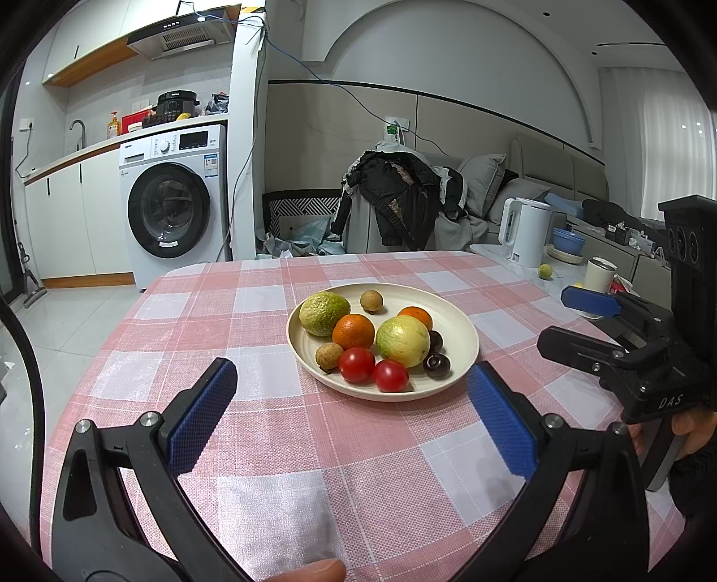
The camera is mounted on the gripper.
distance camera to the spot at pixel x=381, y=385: 25.2 cm.
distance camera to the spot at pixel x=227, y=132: 128.0 cm.
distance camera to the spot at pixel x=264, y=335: 34.7 cm.
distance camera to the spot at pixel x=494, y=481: 15.8 cm.
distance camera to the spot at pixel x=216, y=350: 30.8 cm.
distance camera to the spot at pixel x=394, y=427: 22.3 cm.
